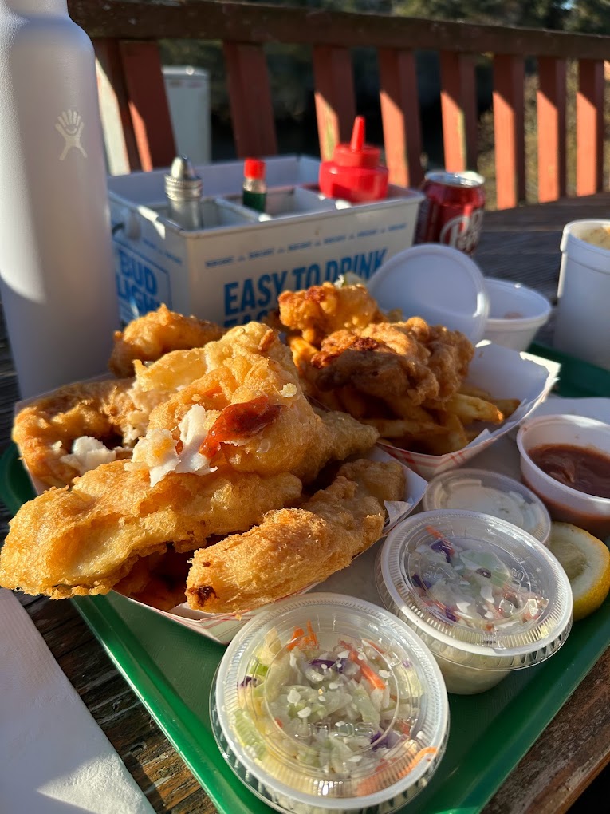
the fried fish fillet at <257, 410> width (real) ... 5.9 cm.
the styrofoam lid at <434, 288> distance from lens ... 52.4 cm.
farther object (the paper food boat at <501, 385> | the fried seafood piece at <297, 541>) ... The paper food boat.
